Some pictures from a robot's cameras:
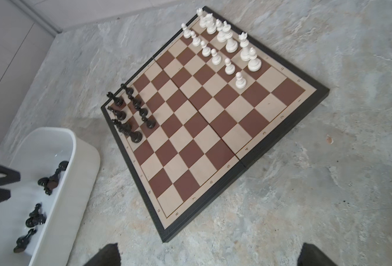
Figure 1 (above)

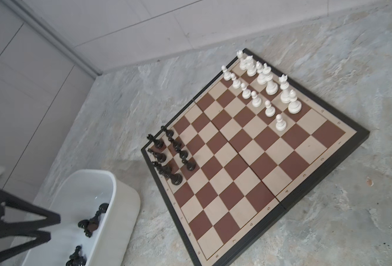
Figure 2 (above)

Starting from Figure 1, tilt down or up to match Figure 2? up
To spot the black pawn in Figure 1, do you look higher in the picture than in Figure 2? yes
